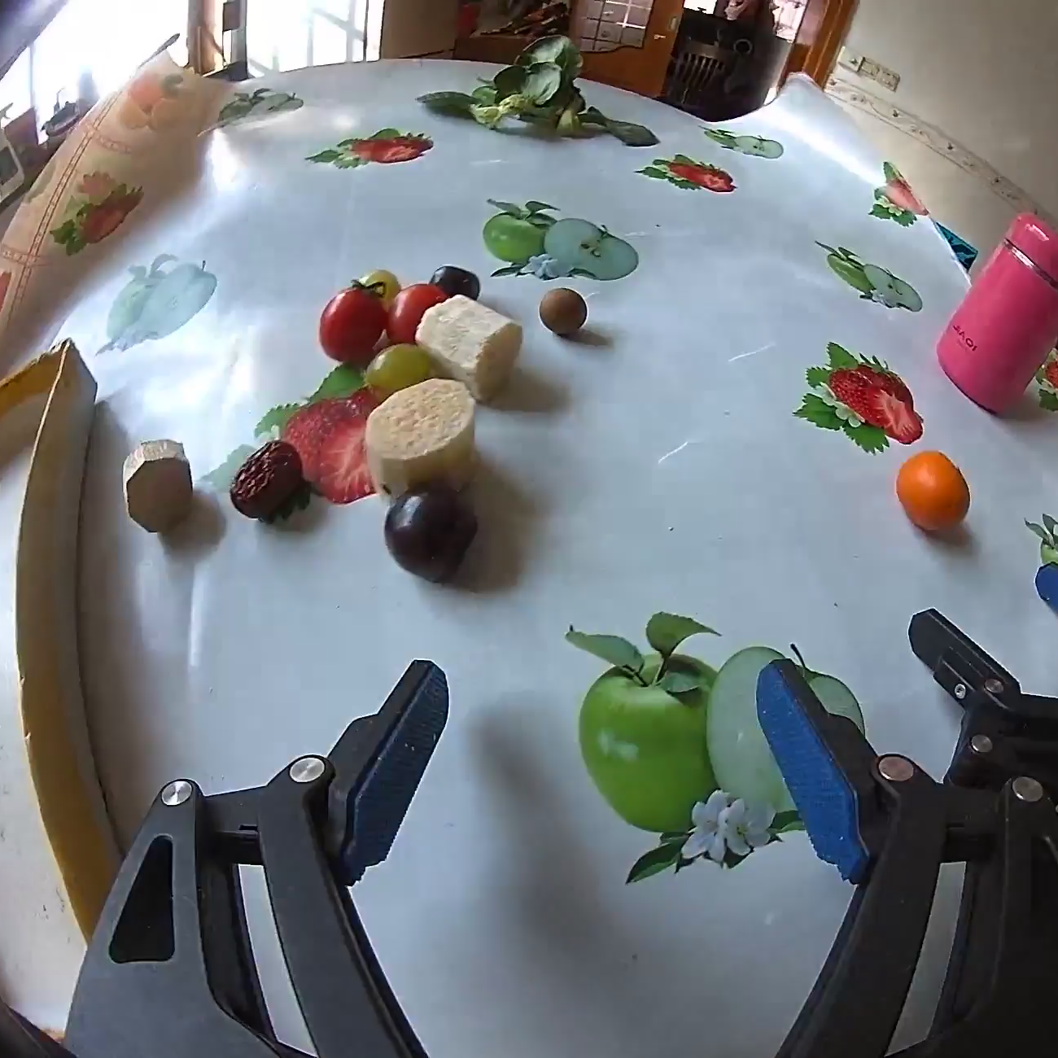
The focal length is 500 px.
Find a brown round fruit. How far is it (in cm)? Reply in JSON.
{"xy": [563, 312], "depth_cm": 21.0}
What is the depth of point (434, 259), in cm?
23.1
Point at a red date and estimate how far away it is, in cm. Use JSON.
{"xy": [266, 478], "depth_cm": 14.2}
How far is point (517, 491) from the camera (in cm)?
17.1
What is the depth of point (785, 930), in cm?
10.0
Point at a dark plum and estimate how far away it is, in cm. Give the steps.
Pixel: (429, 534)
Endpoints: (408, 572), (449, 486)
Apparent size = √((449 − 408)² + (572 − 486)²) = 95 px
Physical size ≈ 2.8 cm
Depth = focal length × physical size ÷ apparent size = 500 × 2.8 ÷ 95 = 14.7 cm
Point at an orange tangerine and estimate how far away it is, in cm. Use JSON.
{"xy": [933, 491], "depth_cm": 17.4}
